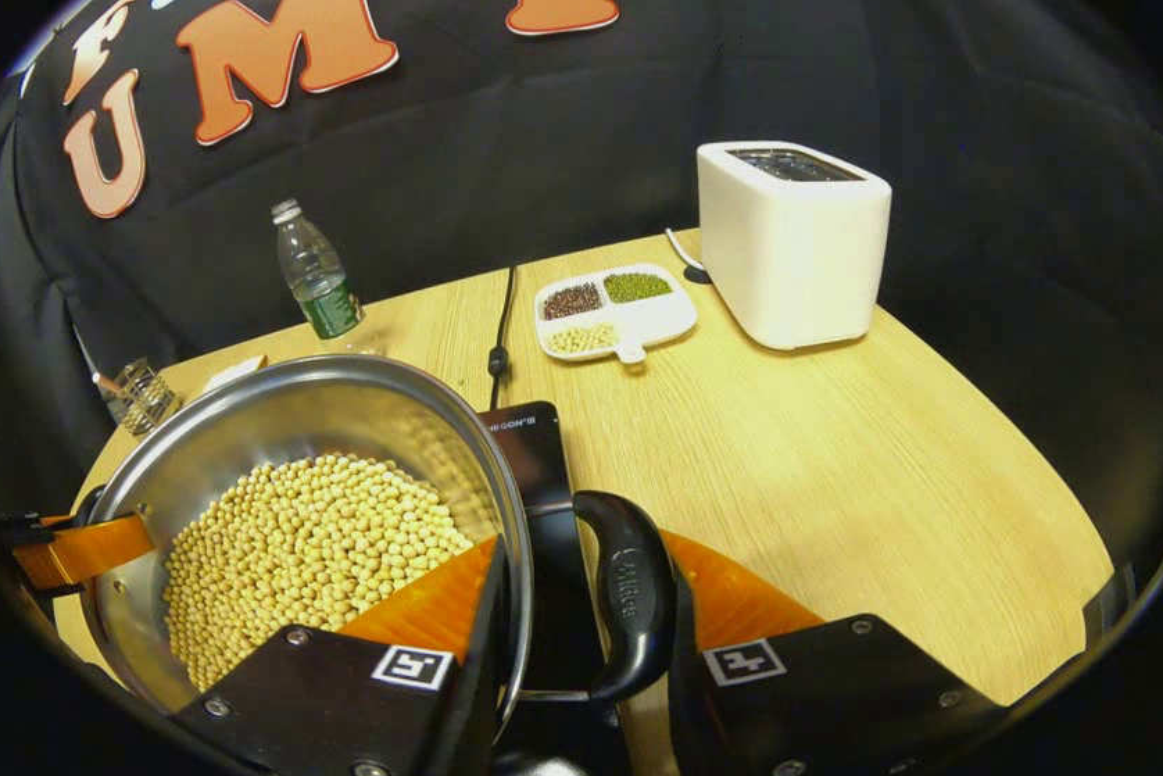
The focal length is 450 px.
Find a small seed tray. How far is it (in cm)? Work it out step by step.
Location: (646, 321)
Edge pixels: (535, 332), (691, 302)
Apparent size = sqrt((691 - 535)**2 + (332 - 302)**2) = 159 px
Actual size ~ 15.4 cm
Depth = focal length * actual size / apparent size = 450 * 15.4 / 159 = 43.6 cm
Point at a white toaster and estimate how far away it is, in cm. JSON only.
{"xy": [794, 210], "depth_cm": 25.2}
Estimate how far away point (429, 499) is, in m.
0.199
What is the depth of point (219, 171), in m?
0.482
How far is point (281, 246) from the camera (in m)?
0.376
